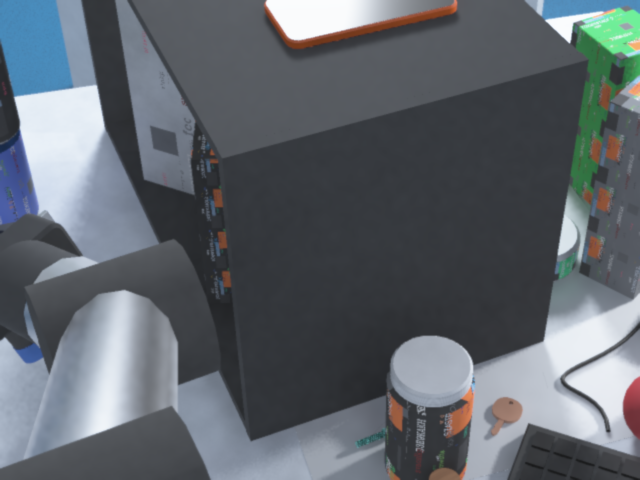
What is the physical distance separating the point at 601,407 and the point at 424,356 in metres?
0.213

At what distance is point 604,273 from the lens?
112.8 centimetres

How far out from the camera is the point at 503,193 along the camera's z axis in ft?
3.058

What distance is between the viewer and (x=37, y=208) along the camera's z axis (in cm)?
123.0

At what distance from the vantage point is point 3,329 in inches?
34.43

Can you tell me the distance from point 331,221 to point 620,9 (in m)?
0.465

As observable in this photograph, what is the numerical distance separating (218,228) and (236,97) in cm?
22.4

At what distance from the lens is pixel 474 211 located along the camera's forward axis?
93.2cm

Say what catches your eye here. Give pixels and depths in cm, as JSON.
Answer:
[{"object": "jar", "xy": [428, 408], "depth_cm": 88.4}]

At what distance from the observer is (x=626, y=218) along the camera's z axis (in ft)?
3.514

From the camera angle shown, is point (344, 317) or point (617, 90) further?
point (617, 90)

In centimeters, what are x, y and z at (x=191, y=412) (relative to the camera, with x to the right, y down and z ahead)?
(-11.5, 15.4, 103.2)

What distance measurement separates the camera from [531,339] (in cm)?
107.6

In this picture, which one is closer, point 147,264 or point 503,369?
point 147,264

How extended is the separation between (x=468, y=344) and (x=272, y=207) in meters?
0.286

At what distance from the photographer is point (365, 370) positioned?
39.64 inches

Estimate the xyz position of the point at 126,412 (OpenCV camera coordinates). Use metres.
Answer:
(-0.091, 0.081, 0.543)

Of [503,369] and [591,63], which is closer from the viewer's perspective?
[503,369]
